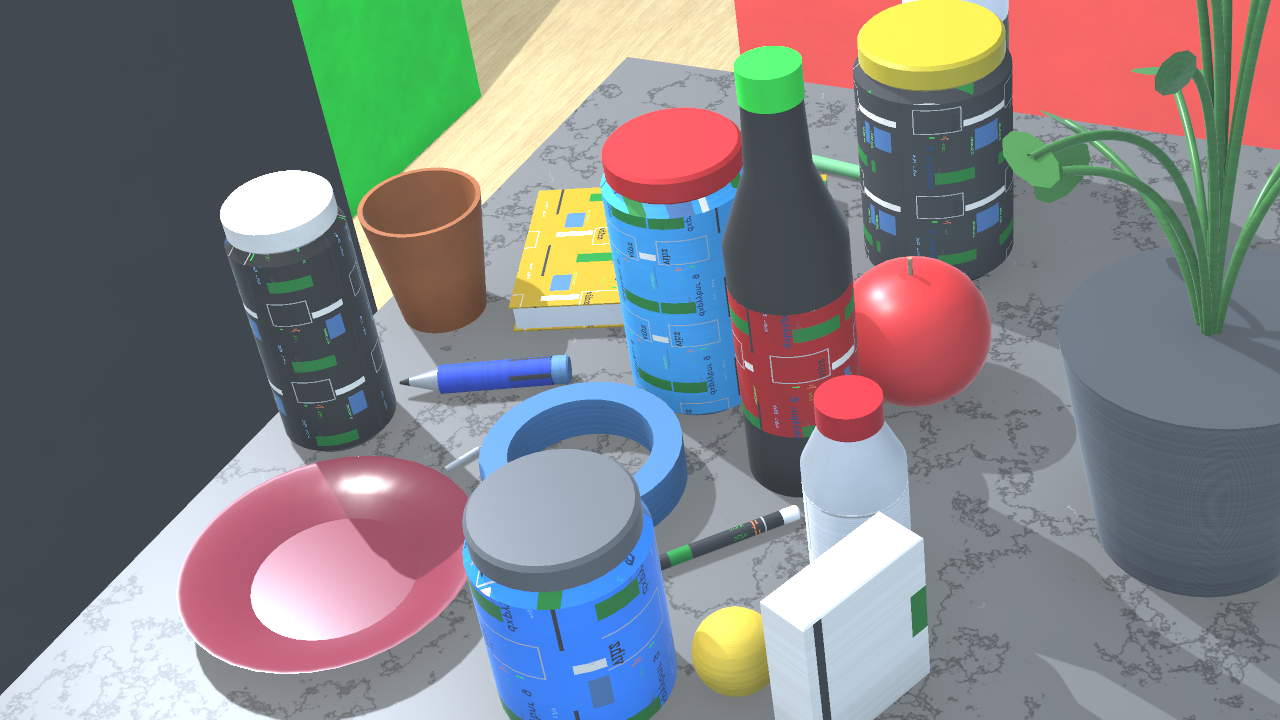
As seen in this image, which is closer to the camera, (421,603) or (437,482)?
(421,603)

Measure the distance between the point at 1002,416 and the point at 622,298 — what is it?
0.677 feet

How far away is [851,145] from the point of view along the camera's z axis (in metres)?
1.162

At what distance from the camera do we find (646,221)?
0.890 meters

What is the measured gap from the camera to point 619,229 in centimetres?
90.7

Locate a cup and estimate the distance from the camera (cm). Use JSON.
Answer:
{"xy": [431, 260], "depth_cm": 102.0}

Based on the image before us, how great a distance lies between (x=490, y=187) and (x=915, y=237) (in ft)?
5.939

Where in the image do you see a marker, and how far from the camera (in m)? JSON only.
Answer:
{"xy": [495, 375], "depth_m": 1.000}

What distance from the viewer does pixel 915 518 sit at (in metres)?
0.886

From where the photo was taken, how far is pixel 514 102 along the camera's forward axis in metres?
2.964

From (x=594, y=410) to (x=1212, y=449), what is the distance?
13.26 inches

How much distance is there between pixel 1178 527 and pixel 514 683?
0.297 m

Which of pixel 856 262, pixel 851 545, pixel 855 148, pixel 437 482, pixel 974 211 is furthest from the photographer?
pixel 855 148

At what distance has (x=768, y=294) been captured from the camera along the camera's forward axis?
2.733 ft

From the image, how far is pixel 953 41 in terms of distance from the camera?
0.961m

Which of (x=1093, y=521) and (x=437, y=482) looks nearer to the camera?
(x=1093, y=521)

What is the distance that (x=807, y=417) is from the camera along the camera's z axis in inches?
34.47

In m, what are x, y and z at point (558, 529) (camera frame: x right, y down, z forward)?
(-0.034, 0.070, 0.750)

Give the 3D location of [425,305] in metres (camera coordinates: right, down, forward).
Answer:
(-0.124, -0.031, 1.044)
